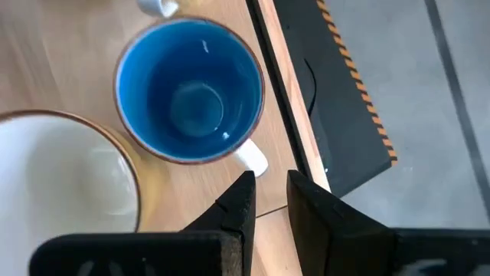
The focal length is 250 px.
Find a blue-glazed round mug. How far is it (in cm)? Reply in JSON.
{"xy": [190, 88], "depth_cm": 23.3}
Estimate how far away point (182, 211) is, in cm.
24.0
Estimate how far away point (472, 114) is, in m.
1.355
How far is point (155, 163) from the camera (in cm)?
23.7
